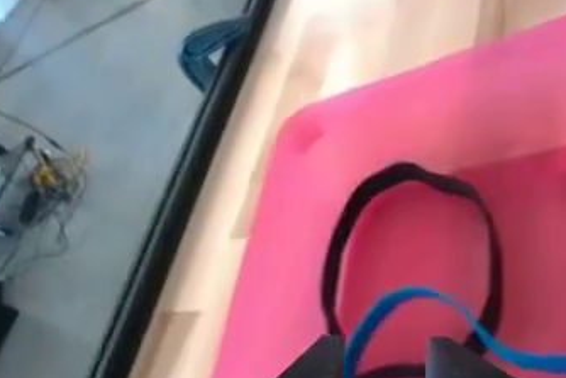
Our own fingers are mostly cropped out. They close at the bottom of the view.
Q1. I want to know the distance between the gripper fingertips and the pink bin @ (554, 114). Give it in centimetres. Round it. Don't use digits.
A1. Twenty centimetres.

